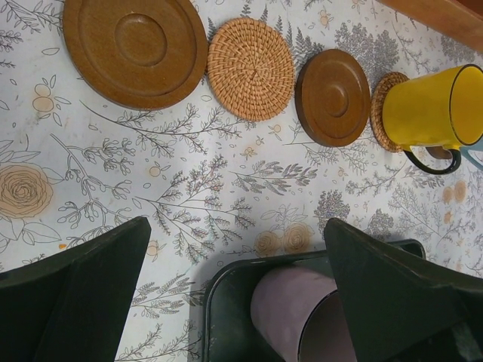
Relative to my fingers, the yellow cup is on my right.
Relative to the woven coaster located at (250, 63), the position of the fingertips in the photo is lower.
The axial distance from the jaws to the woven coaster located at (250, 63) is 18.9cm.
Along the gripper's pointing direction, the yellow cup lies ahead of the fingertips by 18.2cm.
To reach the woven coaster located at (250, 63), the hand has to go right.
